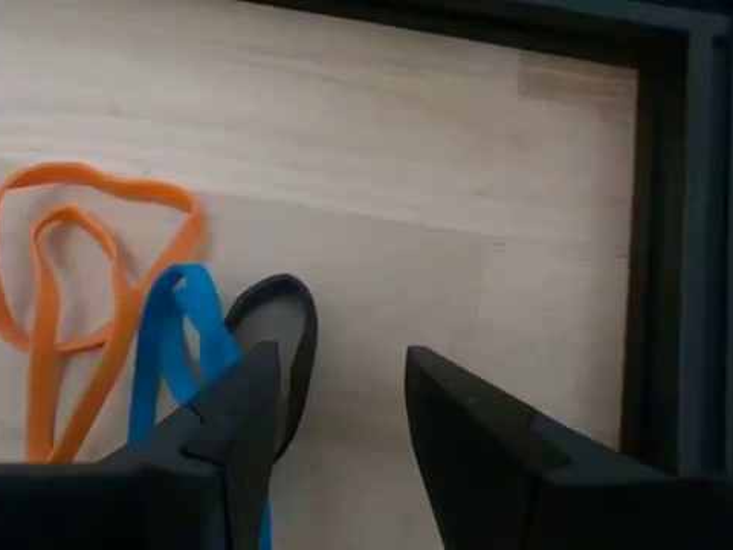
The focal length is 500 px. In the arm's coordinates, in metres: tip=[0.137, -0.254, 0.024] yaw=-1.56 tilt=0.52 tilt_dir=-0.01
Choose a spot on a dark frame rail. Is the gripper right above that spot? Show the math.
Dark frame rail: pixel (687, 229)
Where the gripper would land: (334, 361)
Gap right in the image ≈ 0.099 m
Gap up in the image ≈ 0.037 m
Image right, in the arm's axes = (cos(yaw), sin(yaw)) = (cos(-1.56), sin(-1.56)) = (0.011, -1.000)
Image up, in the arm's axes = (-sin(yaw), cos(yaw)) = (1.000, 0.011)
Move = gap right × image right + gap up × image up = 0.099 × (0.011, -1.000) + 0.037 × (1.000, 0.011) = (0.038, -0.099) m
Target = tip + move = (0.137, -0.254) + (0.038, -0.099) = (0.175, -0.353) m
Length of the move = √(0.038² + (-0.099)²) = 0.106 m
Lined up (within 0.02 m)? 0.106 ≥ 0.02, so no
